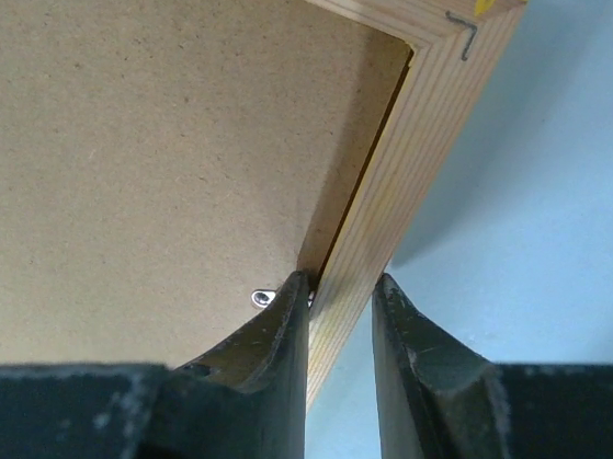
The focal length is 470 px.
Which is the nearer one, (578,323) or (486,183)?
(486,183)

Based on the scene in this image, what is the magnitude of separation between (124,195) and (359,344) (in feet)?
0.324

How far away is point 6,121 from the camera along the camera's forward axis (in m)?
0.148

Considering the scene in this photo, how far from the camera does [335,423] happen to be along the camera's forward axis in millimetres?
216

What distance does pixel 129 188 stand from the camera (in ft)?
0.501

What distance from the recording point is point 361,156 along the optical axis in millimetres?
128

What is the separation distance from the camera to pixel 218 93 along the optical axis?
0.126 meters

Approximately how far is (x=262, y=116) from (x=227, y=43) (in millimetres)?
20

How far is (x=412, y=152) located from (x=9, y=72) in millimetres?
114

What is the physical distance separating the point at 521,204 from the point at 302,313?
6.8 centimetres

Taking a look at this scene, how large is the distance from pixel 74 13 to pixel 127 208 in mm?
59

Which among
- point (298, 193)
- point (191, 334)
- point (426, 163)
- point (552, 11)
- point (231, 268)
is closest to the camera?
point (552, 11)

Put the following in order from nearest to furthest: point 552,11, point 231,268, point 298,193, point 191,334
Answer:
point 552,11
point 298,193
point 231,268
point 191,334

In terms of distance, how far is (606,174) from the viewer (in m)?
0.116

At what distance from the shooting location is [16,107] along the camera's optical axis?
144 millimetres

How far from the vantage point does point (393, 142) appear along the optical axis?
117 millimetres

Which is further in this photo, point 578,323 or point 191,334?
point 191,334

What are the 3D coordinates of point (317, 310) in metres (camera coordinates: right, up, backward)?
(0.004, -0.027, -0.158)

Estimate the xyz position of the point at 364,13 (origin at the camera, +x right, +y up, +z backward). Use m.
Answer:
(0.012, 0.046, -0.099)

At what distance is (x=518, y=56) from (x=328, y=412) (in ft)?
0.550

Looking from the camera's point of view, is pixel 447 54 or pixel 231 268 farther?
pixel 231 268

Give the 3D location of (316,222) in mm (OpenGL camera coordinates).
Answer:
(3, 2, -144)

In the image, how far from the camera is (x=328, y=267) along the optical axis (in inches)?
5.76
